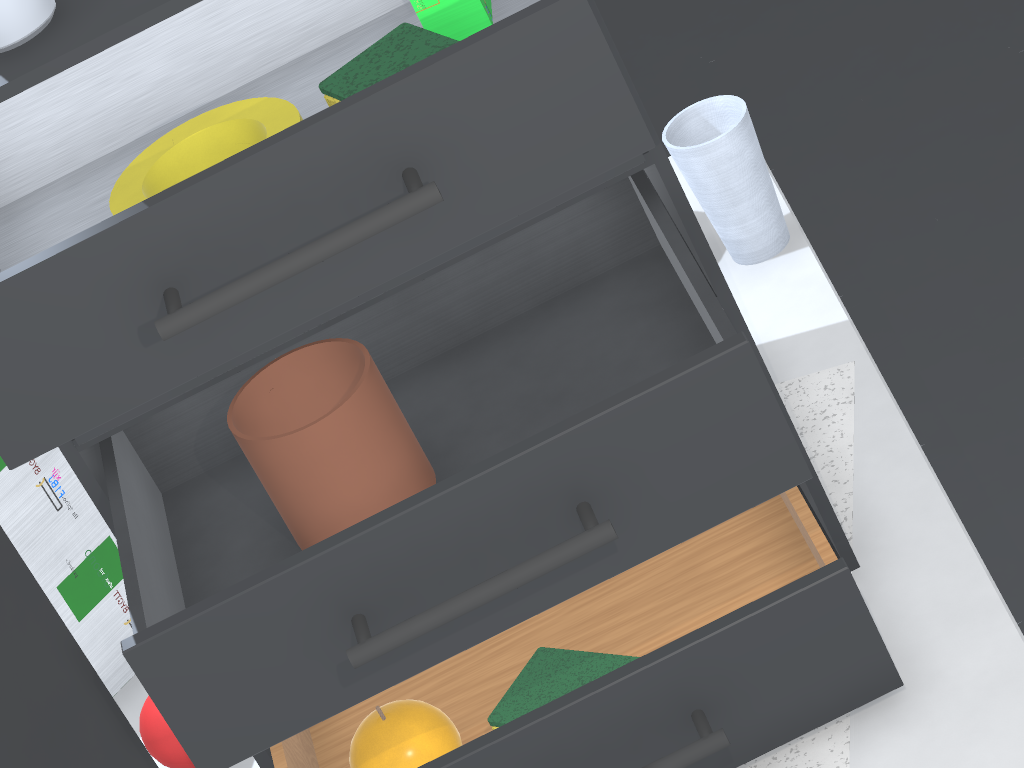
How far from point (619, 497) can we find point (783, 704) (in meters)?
0.244

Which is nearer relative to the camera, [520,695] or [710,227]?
[520,695]

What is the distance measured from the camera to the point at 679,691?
1809 millimetres

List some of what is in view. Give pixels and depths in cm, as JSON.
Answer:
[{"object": "mug", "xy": [335, 448], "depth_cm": 174.9}]

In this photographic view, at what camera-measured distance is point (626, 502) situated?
164.8cm

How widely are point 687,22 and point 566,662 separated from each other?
249.3cm

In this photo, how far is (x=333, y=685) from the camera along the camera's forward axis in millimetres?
1665

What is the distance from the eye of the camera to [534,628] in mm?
2034

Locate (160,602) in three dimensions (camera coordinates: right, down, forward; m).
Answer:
(-0.196, 0.122, 1.748)

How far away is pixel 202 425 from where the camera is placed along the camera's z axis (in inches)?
75.41

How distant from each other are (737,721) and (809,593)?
92 mm

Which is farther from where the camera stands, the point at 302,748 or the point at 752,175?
the point at 752,175

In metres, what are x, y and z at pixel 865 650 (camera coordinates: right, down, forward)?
(0.205, 0.155, 1.822)

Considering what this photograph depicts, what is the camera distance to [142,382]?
1570 mm

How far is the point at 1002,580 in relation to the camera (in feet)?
10.146

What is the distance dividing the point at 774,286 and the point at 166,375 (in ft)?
2.574

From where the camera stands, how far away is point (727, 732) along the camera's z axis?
1.829 meters

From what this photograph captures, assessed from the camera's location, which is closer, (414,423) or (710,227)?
(414,423)
